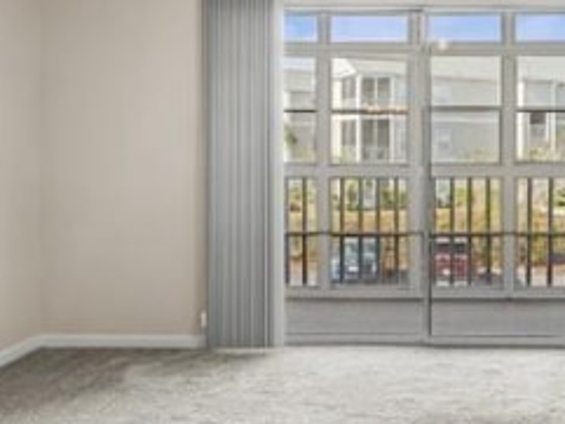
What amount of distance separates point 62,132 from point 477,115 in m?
2.70

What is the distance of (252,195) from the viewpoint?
502 cm

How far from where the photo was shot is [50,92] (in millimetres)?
5252

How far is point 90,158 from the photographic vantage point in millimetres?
5229

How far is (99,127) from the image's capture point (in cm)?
521

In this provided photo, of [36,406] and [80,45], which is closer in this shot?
[36,406]

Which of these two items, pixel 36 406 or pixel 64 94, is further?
pixel 64 94

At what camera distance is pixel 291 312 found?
20.1 feet

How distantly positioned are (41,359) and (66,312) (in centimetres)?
38

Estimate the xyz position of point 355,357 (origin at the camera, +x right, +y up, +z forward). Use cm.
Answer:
(44, -84, 479)

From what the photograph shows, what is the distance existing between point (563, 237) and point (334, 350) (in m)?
1.92

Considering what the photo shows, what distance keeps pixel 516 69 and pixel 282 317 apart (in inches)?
91.1

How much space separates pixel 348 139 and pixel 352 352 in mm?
1792

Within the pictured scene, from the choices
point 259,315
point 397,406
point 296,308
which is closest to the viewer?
point 397,406

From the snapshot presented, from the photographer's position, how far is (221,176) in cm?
506

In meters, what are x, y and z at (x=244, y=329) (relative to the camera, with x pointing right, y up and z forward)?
(-0.20, -0.70, 5.07)

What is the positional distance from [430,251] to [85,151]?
2246 millimetres

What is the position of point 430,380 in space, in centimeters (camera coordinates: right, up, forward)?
(78, -88, 426)

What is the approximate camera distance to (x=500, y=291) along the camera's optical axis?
227 inches

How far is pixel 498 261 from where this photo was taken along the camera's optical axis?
5764 millimetres

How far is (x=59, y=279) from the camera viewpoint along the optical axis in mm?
5301

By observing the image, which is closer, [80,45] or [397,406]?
[397,406]

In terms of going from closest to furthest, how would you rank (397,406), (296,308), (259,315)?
(397,406)
(259,315)
(296,308)
